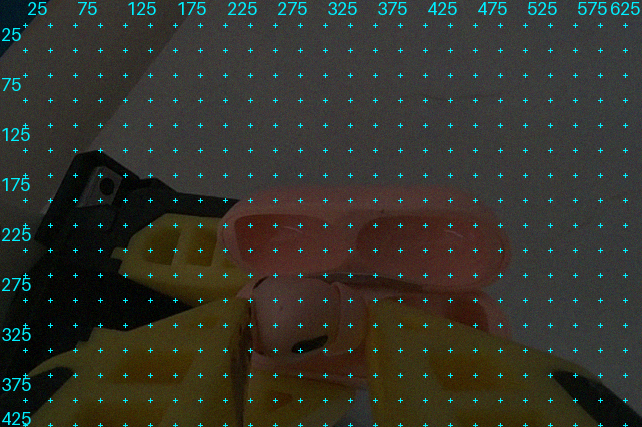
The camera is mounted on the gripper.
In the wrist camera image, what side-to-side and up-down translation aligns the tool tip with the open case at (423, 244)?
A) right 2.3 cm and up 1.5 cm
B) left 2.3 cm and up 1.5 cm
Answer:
A) right 2.3 cm and up 1.5 cm
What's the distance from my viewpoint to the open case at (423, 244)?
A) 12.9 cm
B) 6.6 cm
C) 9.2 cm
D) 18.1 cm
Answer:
C) 9.2 cm
